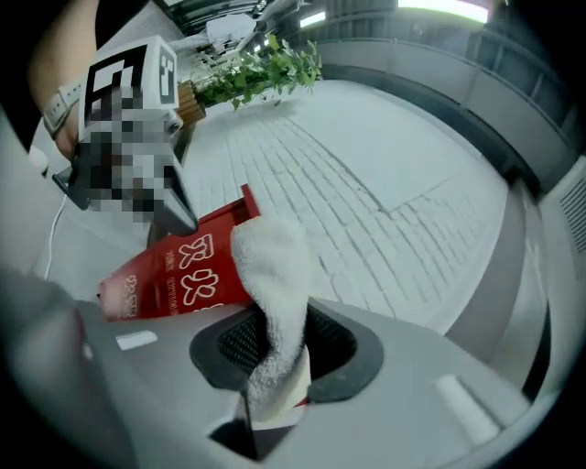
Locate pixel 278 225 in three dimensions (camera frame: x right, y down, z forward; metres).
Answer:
(-0.009, -0.003, 0.100)

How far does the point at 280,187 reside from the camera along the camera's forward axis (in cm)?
56.7

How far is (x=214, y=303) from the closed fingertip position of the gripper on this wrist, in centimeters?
12.5

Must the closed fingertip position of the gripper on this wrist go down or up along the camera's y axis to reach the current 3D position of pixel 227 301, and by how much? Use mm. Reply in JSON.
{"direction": "down", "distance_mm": 44}

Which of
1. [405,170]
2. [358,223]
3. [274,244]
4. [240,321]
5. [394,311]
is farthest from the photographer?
[405,170]

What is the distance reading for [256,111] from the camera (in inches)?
44.81

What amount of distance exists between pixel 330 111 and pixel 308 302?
1406 millimetres

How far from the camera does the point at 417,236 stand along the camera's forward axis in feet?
1.31

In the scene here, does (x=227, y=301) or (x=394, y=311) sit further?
(x=394, y=311)

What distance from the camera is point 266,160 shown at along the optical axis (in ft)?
2.20

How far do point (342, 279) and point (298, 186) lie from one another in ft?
1.29

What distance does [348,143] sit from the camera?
26.63 inches

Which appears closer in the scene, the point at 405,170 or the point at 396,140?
the point at 405,170

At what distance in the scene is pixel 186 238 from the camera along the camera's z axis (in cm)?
22.0

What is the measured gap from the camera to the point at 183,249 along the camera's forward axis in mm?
208

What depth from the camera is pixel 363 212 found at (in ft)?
1.54

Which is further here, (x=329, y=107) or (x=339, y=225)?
(x=329, y=107)

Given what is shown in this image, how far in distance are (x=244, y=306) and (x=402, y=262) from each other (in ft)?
1.60

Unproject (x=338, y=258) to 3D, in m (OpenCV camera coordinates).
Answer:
(0.145, 0.087, 0.404)

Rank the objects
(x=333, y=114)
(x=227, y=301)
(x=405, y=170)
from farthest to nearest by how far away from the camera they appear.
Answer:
(x=333, y=114) > (x=405, y=170) > (x=227, y=301)

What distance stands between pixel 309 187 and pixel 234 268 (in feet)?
1.50

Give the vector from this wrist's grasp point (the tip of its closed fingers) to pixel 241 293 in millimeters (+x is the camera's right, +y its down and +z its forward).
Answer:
(-60, 32, 64)

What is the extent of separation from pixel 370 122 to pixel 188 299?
136.0cm

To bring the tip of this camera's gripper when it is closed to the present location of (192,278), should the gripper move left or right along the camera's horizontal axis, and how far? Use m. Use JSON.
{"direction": "left", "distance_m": 0.146}

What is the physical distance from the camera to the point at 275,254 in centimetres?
9.3

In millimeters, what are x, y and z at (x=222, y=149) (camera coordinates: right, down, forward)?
(-473, -553, 811)

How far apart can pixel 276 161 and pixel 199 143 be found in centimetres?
89.1
